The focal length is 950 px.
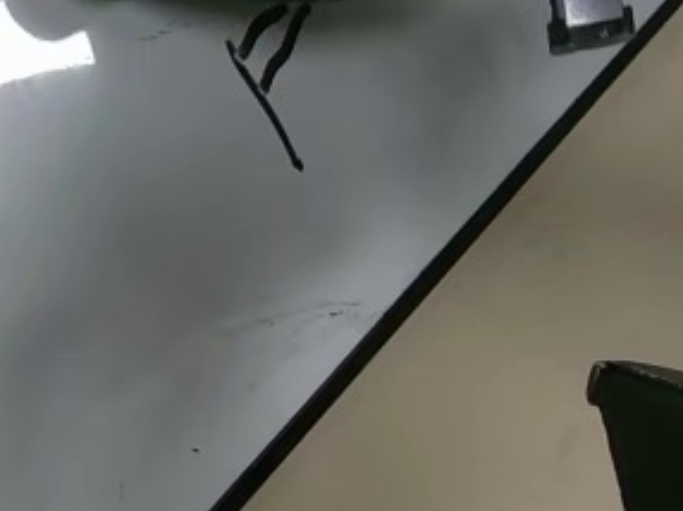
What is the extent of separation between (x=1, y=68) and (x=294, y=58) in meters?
0.055

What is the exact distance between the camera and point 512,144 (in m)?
0.206

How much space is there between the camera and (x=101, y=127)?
0.510 feet

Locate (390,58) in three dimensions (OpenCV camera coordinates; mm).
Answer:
(9, -39, 191)

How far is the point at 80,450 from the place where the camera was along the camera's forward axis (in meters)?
0.142

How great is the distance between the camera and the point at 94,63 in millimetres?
157

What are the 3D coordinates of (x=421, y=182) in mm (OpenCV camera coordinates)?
(15, -14, 191)

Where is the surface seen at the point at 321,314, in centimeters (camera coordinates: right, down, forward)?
(-0.4, 1.1, 17.4)

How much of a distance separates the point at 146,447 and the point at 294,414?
0.093 ft

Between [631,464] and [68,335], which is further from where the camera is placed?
[68,335]

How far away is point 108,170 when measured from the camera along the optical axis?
155 mm

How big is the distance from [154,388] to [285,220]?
4.0 cm

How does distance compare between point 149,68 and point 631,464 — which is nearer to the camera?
point 631,464

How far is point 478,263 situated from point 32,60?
0.103m

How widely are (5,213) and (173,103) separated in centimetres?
3.6

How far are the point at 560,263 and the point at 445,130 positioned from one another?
42 millimetres

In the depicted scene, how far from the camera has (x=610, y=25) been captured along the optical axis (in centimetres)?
15.5

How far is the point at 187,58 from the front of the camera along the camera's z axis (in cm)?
16.6

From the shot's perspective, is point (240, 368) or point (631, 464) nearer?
point (631, 464)

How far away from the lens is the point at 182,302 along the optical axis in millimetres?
159

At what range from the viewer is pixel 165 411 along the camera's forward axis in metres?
0.153
